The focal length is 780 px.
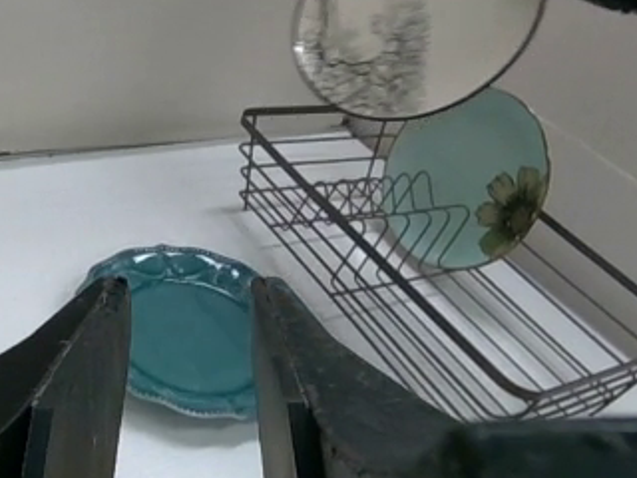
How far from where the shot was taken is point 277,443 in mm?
103

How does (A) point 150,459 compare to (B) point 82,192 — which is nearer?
(A) point 150,459

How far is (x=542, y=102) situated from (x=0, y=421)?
932mm

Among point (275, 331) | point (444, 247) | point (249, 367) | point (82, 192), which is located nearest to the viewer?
point (275, 331)

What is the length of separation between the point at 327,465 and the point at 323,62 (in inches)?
23.92

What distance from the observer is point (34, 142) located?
0.82 metres

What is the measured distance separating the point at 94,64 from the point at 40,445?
2.577 ft

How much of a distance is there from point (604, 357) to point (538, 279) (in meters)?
0.14

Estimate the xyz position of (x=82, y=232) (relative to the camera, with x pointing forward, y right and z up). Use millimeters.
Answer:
(723, -225, 6)

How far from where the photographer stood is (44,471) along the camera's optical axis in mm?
81

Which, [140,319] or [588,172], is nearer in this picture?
[140,319]

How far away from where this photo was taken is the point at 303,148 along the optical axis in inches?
40.35

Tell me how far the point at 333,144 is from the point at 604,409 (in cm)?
47.1

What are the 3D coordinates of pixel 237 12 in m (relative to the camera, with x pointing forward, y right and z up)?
(0.896, -0.095, 0.264)

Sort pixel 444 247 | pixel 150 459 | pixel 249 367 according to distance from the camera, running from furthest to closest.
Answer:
pixel 444 247, pixel 249 367, pixel 150 459

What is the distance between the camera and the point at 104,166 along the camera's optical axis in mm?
826

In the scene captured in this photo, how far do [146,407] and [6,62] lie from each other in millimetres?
384

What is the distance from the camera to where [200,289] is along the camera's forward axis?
2.300 feet

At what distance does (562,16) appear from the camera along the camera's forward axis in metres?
0.90

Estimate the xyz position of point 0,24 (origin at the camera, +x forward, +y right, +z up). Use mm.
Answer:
(708, -305, 206)

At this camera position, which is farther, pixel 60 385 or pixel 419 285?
pixel 419 285

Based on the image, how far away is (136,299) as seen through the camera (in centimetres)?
66.1

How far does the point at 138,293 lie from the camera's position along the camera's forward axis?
0.67m
